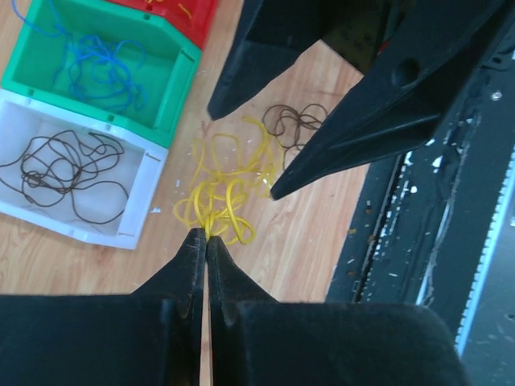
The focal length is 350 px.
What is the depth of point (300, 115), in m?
0.422
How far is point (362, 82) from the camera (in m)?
0.128
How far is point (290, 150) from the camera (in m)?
0.422
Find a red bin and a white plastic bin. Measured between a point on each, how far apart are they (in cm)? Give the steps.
Red bin: at (181, 18), depth ≈ 39.5 cm
White plastic bin: at (25, 118), depth ≈ 39.0 cm
Difference across the image ≈ 21.1 cm
Depth difference = 39.5 − 39.0 = 0.5 cm
Total distance = √(difference across the image² + depth difference²) = √(21.1² + 0.5²) = 21.1 cm
